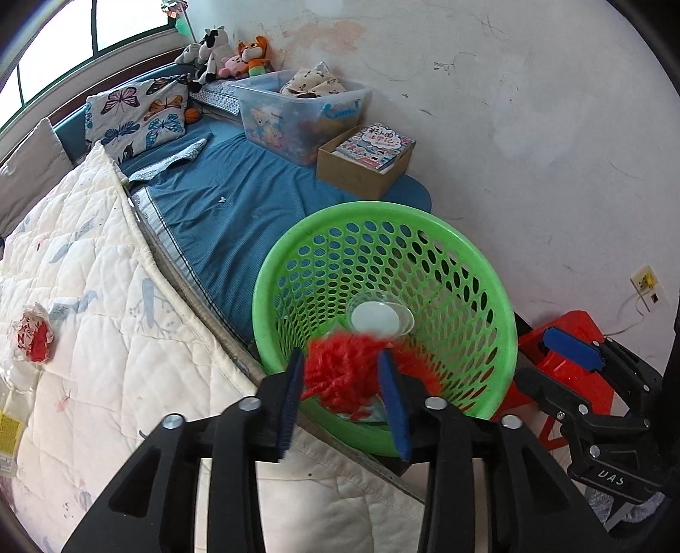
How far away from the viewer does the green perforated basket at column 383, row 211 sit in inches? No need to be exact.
about 12 inches

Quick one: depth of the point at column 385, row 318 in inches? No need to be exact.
about 15 inches

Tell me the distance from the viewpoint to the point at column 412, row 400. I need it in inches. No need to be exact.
about 3 inches

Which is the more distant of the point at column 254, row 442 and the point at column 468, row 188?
the point at column 468, row 188

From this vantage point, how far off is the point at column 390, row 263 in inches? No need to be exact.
about 14 inches

